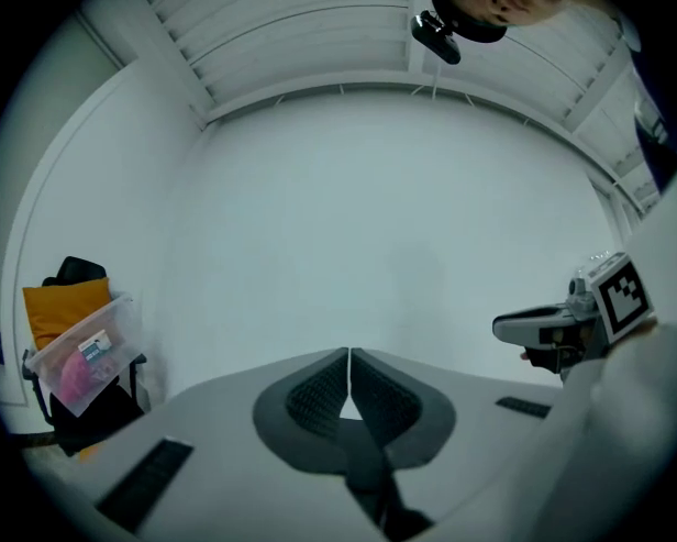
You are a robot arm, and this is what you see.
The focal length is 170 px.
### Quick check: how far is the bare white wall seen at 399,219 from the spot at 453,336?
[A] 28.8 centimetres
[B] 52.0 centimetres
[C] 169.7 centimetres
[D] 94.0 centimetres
[B] 52.0 centimetres

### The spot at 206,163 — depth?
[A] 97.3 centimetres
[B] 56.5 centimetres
[A] 97.3 centimetres

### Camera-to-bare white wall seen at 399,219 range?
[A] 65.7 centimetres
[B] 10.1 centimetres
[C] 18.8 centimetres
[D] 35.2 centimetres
[A] 65.7 centimetres

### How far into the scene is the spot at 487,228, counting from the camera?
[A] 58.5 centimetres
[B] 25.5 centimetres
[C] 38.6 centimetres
[A] 58.5 centimetres

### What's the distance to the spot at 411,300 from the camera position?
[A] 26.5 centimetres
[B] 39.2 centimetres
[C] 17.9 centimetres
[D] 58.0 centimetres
[D] 58.0 centimetres

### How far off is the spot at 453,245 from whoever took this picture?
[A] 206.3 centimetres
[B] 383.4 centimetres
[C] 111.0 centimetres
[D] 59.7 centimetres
[D] 59.7 centimetres

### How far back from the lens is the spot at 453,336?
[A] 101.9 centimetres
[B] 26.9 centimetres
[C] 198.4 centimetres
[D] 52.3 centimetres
[D] 52.3 centimetres

